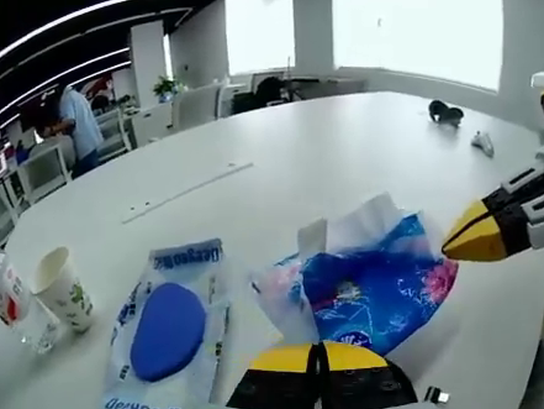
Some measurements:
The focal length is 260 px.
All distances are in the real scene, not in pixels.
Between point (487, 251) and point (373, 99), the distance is 135 cm.
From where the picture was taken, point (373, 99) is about 127 cm away.
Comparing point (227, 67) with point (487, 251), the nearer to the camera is point (487, 251).
